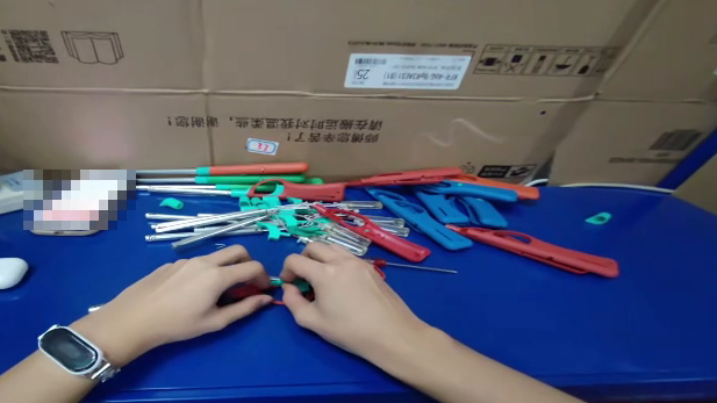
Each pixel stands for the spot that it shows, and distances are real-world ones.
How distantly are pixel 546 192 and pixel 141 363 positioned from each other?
2.131 feet

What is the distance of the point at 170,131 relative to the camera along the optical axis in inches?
18.45

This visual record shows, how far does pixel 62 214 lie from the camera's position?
0.375 m

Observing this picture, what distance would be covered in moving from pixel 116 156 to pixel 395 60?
398mm

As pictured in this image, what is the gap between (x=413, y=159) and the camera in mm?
595

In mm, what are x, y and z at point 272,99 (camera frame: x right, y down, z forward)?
(-111, -168, 470)

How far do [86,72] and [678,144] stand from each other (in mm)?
845

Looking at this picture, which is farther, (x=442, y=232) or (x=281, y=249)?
(x=442, y=232)

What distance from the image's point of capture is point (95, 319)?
0.215m

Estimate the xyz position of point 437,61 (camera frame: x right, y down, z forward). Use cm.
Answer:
(8.4, -21.4, 49.2)

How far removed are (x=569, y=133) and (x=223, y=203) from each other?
1.691 ft

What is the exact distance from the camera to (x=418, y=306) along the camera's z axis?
384mm

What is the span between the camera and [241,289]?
0.324 meters

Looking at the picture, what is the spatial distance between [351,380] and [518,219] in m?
0.398

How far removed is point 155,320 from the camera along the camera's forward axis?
225mm

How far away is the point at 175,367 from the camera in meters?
0.253

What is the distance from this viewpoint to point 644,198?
70.1cm

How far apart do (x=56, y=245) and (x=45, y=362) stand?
0.226m

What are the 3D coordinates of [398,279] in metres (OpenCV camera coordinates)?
(0.039, 0.108, 0.398)
